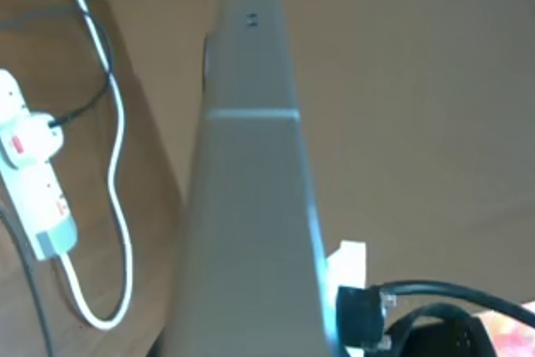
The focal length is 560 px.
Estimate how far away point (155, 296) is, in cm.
76.7
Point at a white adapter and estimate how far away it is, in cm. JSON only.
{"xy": [24, 139], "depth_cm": 54.0}
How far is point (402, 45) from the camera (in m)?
0.867
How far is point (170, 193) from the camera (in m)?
0.936
